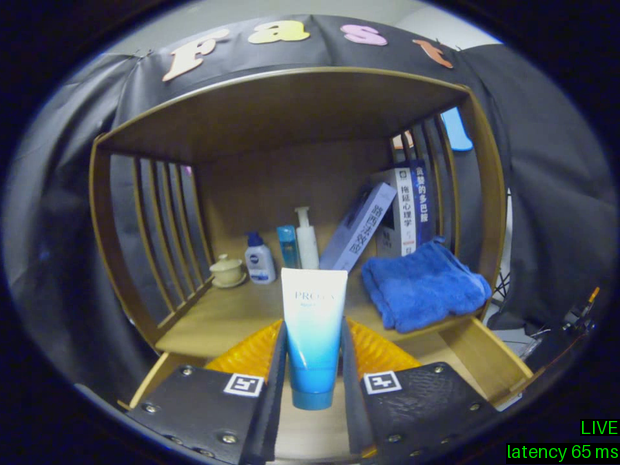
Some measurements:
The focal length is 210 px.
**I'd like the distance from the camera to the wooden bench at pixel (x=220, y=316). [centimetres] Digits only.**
33.3

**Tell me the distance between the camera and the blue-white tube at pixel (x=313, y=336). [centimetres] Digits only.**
11.9

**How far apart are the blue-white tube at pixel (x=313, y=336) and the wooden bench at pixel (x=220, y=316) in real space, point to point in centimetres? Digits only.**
28.9

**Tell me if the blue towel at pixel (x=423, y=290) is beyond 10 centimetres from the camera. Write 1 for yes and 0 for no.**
1

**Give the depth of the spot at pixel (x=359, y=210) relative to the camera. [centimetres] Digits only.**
41.9

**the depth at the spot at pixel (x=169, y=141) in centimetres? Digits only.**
27.7

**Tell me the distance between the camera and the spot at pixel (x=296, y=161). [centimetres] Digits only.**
50.3

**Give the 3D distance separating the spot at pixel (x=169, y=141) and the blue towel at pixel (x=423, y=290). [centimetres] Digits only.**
48.3

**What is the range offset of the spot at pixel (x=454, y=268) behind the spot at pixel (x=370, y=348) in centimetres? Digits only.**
17.2

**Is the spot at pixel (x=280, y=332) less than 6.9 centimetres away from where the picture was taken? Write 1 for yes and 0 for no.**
0

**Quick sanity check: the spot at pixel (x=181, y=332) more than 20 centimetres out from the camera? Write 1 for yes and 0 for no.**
1

